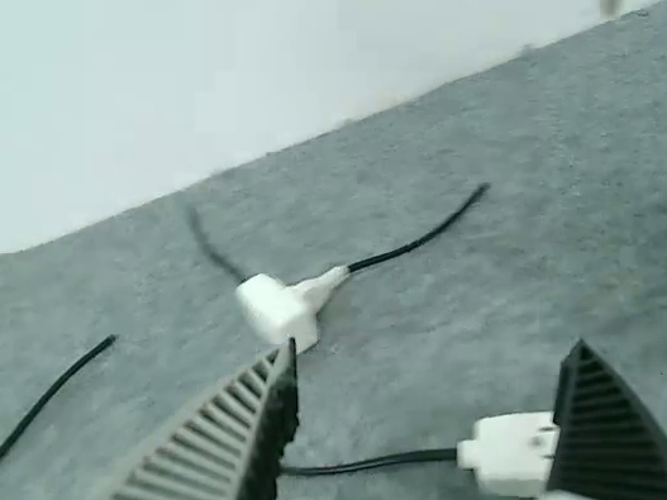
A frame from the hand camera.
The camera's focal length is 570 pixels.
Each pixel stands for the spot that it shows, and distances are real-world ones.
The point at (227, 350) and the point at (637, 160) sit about 29.3 centimeters from each other.
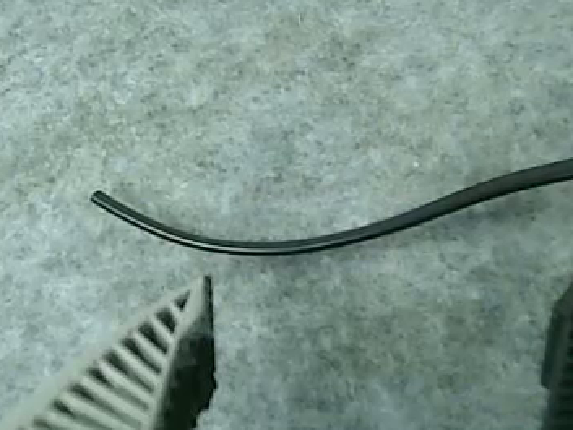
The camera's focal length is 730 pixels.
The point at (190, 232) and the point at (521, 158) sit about 8.4 centimeters from each other.
